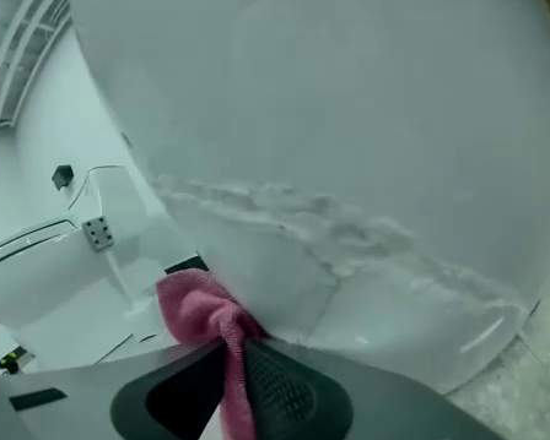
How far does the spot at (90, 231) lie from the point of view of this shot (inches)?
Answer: 14.0 inches
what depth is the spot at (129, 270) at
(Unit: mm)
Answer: 515 millimetres
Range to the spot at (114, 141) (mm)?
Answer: 772 millimetres
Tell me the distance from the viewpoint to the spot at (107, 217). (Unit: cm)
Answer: 46.2 centimetres
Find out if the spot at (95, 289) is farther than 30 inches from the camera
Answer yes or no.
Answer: No
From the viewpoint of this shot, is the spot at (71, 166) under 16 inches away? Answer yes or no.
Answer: No
